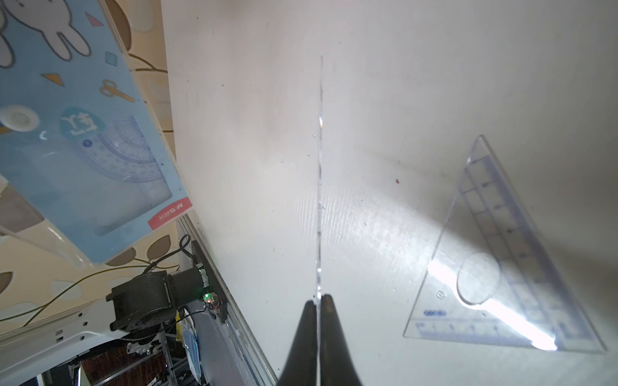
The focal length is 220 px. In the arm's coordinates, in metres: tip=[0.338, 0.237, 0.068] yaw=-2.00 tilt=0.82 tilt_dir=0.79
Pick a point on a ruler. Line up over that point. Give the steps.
Ruler: at (494, 296)
Where the gripper would land: (385, 259)
Gap right in the image ≈ 0.053 m
Gap up in the image ≈ 0.004 m
Image right, in the arm's axes = (cos(yaw), sin(yaw)) = (cos(-2.00), sin(-2.00)) = (-0.416, -0.909)
Image up, in the arm's axes = (-sin(yaw), cos(yaw)) = (0.909, -0.416)
Move = gap right × image right + gap up × image up = 0.053 × (-0.416, -0.909) + 0.004 × (0.909, -0.416) = (-0.018, -0.050) m
Goal = tip + move = (0.338, 0.237) + (-0.018, -0.050) = (0.320, 0.187) m
Length of the move = √((-0.018)² + (-0.050)²) = 0.053 m
Lined up before moving (within 0.02 m)? 0.053 ≥ 0.02, so no
